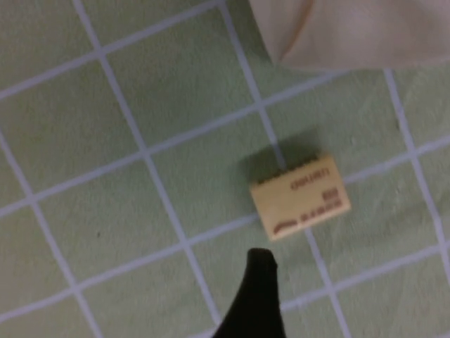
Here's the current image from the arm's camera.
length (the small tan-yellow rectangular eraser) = 3.5 cm.
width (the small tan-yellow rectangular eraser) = 2.3 cm.
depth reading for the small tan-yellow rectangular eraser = 17.0 cm.
